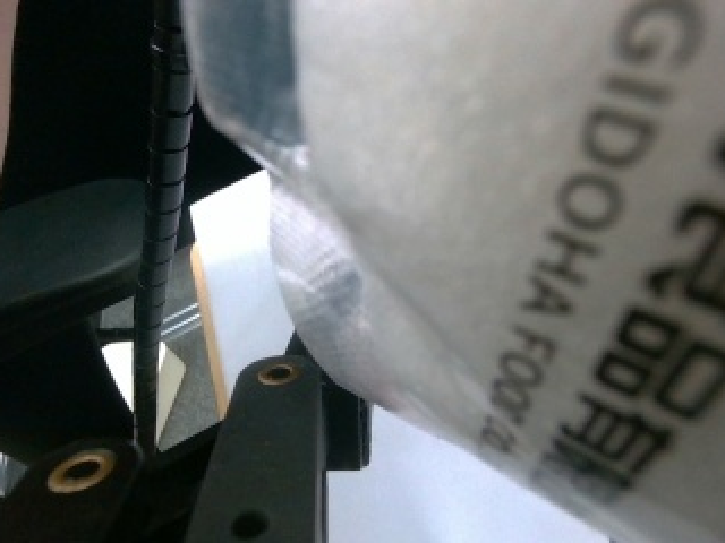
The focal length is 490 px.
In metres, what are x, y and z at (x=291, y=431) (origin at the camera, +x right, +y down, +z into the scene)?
(-0.010, 0.023, 0.072)

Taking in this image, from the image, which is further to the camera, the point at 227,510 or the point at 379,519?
the point at 379,519

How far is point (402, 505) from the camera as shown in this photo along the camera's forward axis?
7.93 inches

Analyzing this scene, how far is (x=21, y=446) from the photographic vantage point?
0.298 meters

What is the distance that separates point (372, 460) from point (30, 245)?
188mm

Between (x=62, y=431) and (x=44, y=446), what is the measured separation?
16 millimetres

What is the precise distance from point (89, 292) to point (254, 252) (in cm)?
11.9

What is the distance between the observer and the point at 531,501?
0.184 m

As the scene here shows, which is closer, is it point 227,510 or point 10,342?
point 227,510

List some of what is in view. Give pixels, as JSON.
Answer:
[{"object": "bag", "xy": [601, 227]}]

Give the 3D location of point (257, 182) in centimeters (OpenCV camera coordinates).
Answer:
(-7.9, -6.8, 38.0)

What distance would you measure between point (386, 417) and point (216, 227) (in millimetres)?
202

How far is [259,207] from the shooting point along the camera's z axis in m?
0.359

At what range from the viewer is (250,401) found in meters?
0.079

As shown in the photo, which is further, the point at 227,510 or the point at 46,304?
the point at 46,304

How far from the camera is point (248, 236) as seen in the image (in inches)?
13.53

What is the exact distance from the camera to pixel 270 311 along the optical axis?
0.966 ft

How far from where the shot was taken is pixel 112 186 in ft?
0.911
